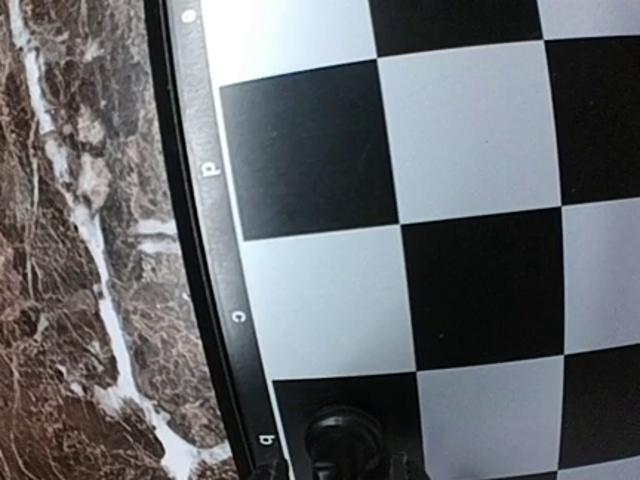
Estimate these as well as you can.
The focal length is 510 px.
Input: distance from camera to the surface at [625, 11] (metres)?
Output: Maybe 0.078 metres.
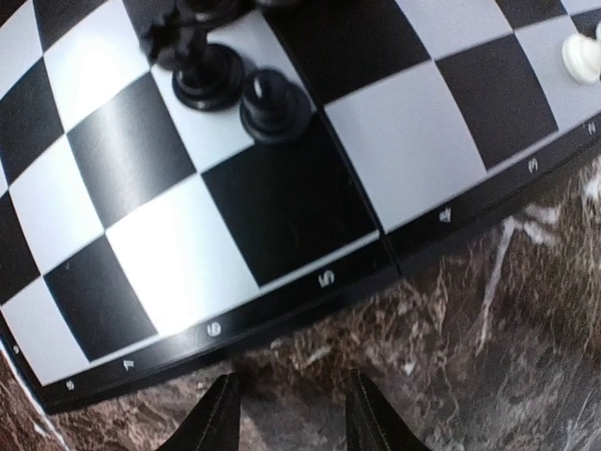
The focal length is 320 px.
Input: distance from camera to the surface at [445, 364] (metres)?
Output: Maybe 0.095 metres.
